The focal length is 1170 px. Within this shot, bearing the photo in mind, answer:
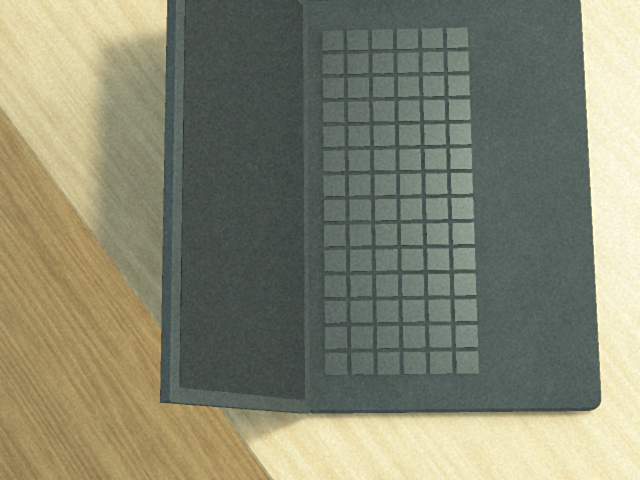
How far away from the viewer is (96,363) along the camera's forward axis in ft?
5.67

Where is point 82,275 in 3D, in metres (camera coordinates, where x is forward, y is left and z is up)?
(1.752, 0.357, -0.053)

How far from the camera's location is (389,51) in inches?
35.09

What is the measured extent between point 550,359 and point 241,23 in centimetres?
32.5

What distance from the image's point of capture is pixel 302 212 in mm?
860

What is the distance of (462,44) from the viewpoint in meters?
0.89

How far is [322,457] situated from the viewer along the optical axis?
85.0 centimetres

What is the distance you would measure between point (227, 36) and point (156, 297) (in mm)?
216

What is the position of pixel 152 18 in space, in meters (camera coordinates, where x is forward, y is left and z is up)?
(0.918, 0.132, 0.174)

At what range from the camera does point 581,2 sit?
90.4 cm

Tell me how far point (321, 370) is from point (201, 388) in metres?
0.17

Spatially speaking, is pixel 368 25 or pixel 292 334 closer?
pixel 292 334

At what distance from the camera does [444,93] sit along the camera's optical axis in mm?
882

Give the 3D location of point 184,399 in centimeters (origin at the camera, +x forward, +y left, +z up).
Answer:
(68.3, 7.9, -9.3)

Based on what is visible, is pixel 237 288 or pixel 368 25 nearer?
pixel 237 288

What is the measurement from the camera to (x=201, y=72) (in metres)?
0.73

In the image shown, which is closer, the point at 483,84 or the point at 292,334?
the point at 292,334

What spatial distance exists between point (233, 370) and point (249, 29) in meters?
0.24

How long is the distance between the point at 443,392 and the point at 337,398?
0.251 ft

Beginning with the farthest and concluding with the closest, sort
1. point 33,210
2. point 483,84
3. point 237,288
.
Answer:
point 33,210 > point 483,84 > point 237,288

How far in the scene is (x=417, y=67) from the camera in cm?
88.7

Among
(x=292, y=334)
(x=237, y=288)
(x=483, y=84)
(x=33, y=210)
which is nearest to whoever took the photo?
(x=237, y=288)

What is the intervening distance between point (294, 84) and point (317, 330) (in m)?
0.18
